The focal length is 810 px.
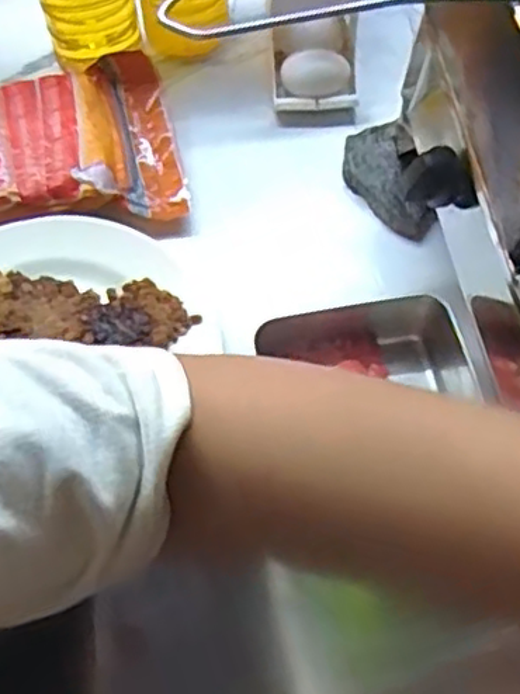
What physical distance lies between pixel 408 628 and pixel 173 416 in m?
0.329

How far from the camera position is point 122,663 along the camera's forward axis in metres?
0.511

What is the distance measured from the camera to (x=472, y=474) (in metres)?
0.224

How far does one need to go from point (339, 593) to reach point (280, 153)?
34.6 centimetres

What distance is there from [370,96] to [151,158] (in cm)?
19.2

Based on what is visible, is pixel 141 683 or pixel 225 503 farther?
pixel 141 683

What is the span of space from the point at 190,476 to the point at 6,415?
5.4cm

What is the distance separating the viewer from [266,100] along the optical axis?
678 mm

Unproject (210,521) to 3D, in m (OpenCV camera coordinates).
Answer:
(-0.015, 0.050, 0.241)

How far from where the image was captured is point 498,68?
424 mm

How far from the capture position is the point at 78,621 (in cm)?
51.5

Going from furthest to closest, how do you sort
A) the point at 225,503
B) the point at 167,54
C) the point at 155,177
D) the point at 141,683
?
the point at 167,54 → the point at 155,177 → the point at 141,683 → the point at 225,503

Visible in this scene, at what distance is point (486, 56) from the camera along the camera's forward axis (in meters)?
0.437

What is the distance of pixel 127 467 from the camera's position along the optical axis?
0.229 m

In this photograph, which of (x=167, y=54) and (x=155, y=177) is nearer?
(x=155, y=177)

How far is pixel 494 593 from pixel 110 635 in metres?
0.343

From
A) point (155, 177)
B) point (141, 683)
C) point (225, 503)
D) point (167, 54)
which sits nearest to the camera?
point (225, 503)

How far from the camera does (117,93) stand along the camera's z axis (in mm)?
654

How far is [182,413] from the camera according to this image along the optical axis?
0.231m

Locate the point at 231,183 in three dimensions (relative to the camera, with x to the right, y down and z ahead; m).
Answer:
(-0.024, -0.135, 0.655)

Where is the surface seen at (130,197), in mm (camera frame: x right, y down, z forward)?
(-101, -116, 614)

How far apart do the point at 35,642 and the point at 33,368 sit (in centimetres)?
34.1
